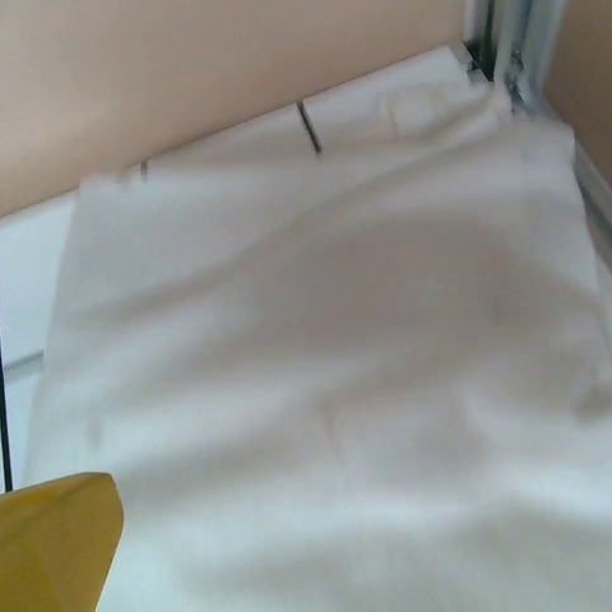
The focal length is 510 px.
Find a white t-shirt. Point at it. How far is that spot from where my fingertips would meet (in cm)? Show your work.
Where the fingertips would meet: at (366, 497), depth ≈ 9.3 cm
White t-shirt: at (332, 358), depth ≈ 21.3 cm
Ahead = object depth − fingertip depth = 21.3 − 9.3 = 12.0 cm
Right of the fingertips ≈ -1.2 cm
Down from the fingertips ≈ -1.4 cm
Straight-line distance = √(ahead² + right² + down²) = √(12.0² + (-1.2)² + (-1.4)²) = 12.1 cm
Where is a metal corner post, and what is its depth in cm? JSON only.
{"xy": [509, 38], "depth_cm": 30.2}
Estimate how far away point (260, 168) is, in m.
0.26
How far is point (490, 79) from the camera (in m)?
0.31
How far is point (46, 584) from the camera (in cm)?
7.4
